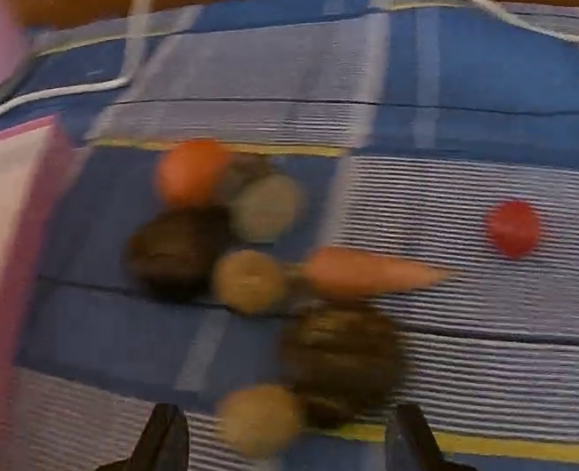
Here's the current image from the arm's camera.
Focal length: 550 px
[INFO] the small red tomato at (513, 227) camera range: 8.4 inches
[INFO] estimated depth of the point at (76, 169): 12.7 inches
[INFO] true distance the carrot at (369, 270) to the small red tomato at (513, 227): 2.5 inches
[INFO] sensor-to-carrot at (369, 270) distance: 8.5 inches
